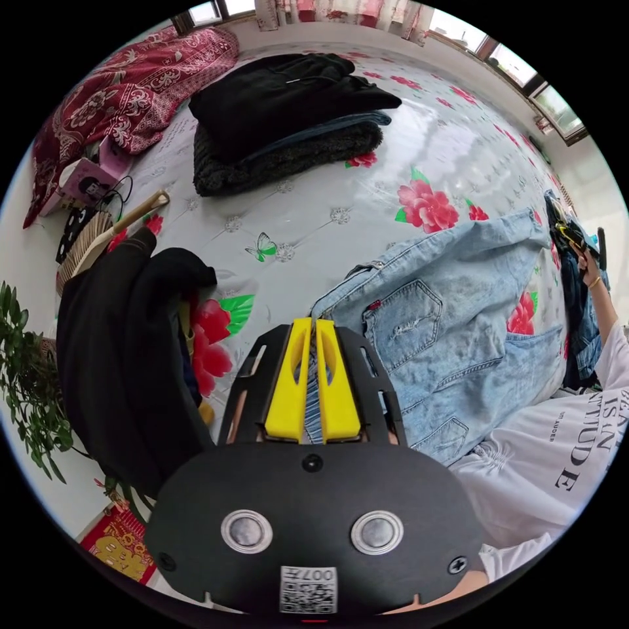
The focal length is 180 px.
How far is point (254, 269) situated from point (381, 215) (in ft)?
1.00

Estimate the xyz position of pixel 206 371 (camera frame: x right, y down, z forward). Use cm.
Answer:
(-24.9, 11.4, 35.8)

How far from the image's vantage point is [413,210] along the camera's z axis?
0.36m

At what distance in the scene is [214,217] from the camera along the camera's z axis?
35.1 centimetres

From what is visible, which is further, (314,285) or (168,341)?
(314,285)

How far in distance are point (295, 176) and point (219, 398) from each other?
54.5 centimetres

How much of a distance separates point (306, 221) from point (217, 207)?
0.22 m

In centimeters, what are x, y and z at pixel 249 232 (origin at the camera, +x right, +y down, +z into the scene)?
(-14.7, -18.8, 35.5)

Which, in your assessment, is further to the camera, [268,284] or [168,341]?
[268,284]

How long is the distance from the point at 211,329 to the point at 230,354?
69 millimetres

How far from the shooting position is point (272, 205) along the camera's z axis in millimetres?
355

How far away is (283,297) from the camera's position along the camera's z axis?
14.18 inches

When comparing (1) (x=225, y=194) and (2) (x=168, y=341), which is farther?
(1) (x=225, y=194)

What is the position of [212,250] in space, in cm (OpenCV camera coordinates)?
(-23.3, -15.4, 35.3)

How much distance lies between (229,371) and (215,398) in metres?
0.08

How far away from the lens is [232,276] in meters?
0.36

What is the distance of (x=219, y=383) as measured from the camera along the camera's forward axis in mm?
360

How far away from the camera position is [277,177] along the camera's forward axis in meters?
0.35

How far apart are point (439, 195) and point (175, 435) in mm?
783

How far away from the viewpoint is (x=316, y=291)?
362 millimetres

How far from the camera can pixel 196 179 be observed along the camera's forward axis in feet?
0.94
